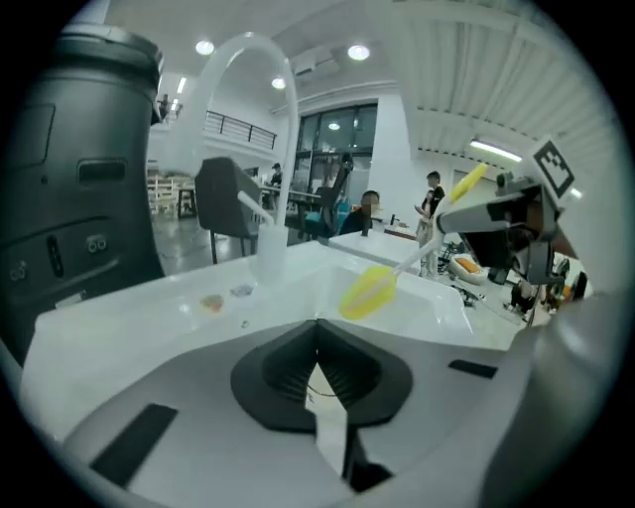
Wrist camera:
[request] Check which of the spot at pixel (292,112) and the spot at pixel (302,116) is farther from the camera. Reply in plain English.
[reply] Comparing the spot at pixel (292,112) with the spot at pixel (302,116), the object at greater depth is the spot at pixel (302,116).
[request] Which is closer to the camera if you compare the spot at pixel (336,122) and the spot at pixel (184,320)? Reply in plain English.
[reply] Of the spot at pixel (336,122) and the spot at pixel (184,320), the one in front from the camera's view is the spot at pixel (184,320).
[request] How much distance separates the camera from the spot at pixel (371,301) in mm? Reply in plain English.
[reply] The camera depth at the spot at pixel (371,301) is 184 millimeters.
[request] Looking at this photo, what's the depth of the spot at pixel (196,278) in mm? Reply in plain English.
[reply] Relative to the camera, the spot at pixel (196,278) sits at a depth of 223 millimeters.
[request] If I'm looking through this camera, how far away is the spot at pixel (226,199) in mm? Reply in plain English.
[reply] In this image, the depth of the spot at pixel (226,199) is roughly 687 millimeters.
